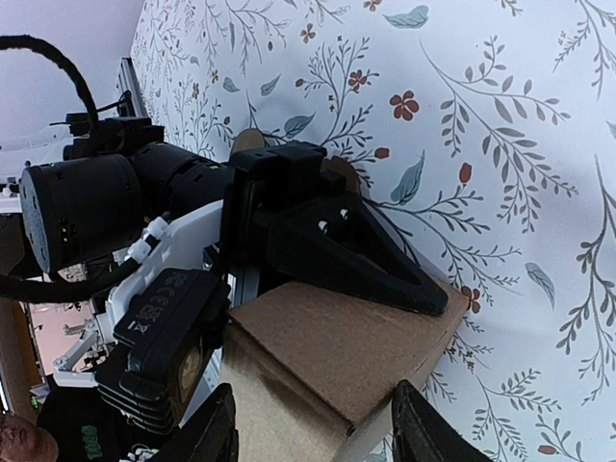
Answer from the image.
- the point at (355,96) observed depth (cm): 18.1
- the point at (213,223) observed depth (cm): 14.1
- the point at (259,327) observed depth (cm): 11.1
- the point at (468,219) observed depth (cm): 14.5
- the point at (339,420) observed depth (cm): 8.6
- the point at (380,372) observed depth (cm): 10.1
